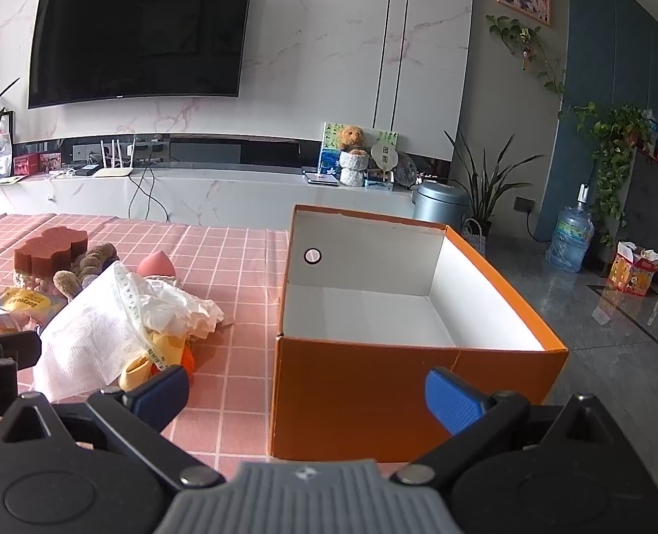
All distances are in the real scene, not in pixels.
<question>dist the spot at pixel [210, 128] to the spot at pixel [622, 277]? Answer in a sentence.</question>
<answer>The distance separating the spot at pixel [210, 128] and the spot at pixel [622, 277] is roughly 259cm.</answer>
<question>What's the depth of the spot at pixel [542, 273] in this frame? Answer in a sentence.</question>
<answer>The camera sees the spot at pixel [542, 273] at a depth of 187cm.</answer>
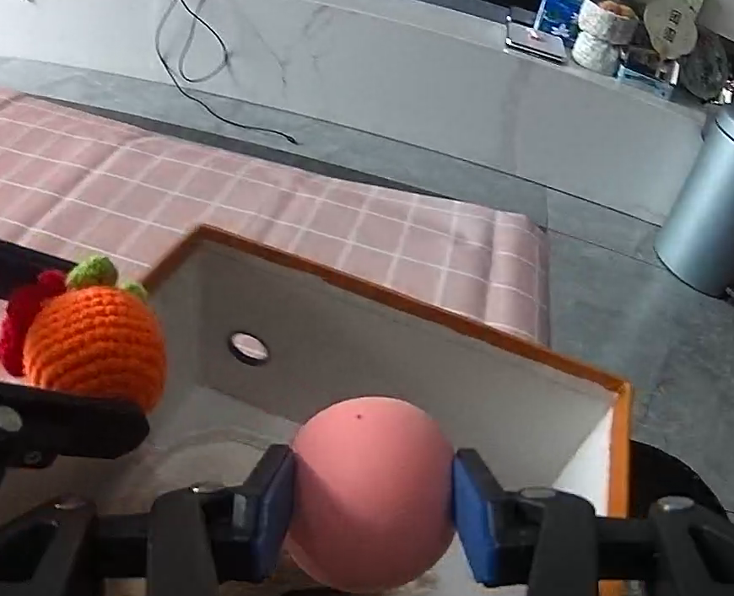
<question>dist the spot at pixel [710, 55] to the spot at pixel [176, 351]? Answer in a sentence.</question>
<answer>The distance separating the spot at pixel [710, 55] and the spot at pixel [176, 351] is roughly 154cm.</answer>
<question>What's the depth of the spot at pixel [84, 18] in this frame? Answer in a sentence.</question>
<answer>The camera sees the spot at pixel [84, 18] at a depth of 145cm.</answer>
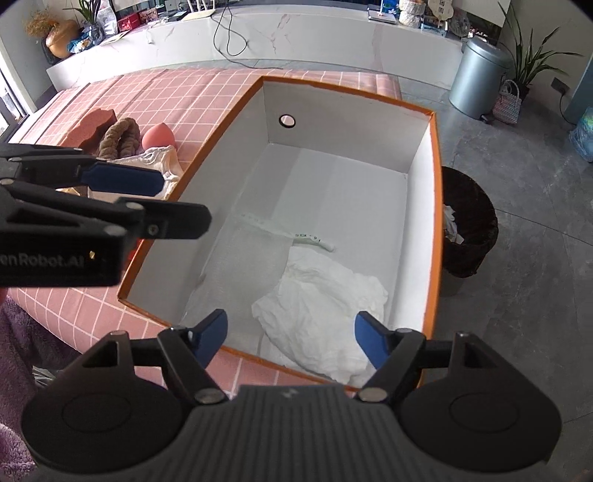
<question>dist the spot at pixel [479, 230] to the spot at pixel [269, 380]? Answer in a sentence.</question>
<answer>The distance separating the spot at pixel [479, 230] and the spot at pixel [269, 380] is roughly 57cm.</answer>
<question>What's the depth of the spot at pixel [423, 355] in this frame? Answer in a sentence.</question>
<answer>The camera sees the spot at pixel [423, 355] at a depth of 8cm.</answer>
